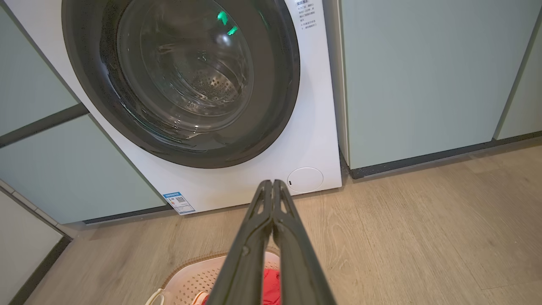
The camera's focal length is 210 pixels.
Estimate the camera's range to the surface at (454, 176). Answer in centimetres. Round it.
62cm.

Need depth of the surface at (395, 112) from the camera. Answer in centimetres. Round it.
54cm.

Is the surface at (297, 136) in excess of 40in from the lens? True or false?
False.

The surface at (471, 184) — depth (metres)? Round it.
0.58m.

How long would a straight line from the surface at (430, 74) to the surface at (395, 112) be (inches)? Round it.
4in.

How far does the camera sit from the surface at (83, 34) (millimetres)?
404mm.

